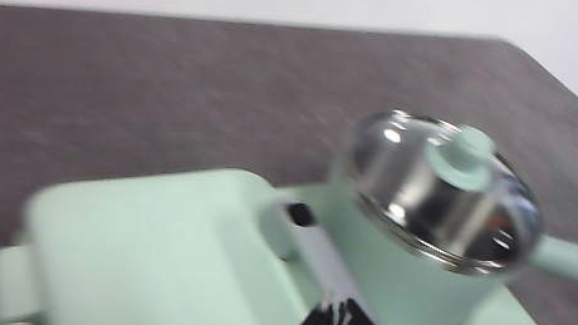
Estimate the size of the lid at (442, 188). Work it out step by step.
Actual span ≈ 14.8 cm
Edges: (352, 140), (537, 239)
Apparent span = √((537 - 352)² + (239 - 140)²) = 210 px
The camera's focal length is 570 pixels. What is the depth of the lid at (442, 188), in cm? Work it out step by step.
Depth = focal length × actual span / apparent span = 570 × 14.8 / 210 = 40.2 cm
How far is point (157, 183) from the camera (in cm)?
39.3
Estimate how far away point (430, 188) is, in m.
0.381
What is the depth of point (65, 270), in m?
0.320
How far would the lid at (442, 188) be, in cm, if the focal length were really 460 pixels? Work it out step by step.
Depth = focal length × actual span / apparent span = 460 × 14.8 / 210 = 32.4 cm
